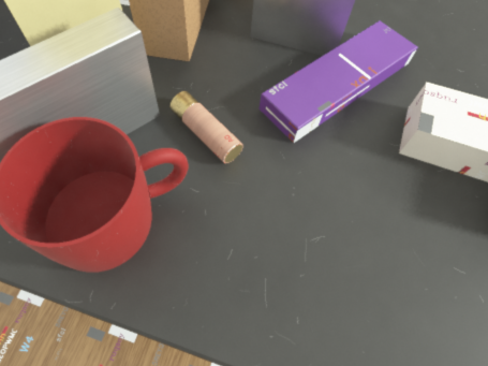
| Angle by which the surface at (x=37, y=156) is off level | 89 degrees |
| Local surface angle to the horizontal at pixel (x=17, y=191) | 88 degrees |
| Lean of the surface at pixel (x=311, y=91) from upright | 90 degrees |
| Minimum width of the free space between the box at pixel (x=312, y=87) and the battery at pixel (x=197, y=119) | 1.6 inches |
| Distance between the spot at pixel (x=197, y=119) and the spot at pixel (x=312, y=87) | 4.0 inches |
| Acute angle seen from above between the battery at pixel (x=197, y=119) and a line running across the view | 48 degrees |
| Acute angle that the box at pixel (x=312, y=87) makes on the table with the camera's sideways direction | 39 degrees |
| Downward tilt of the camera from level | 63 degrees |
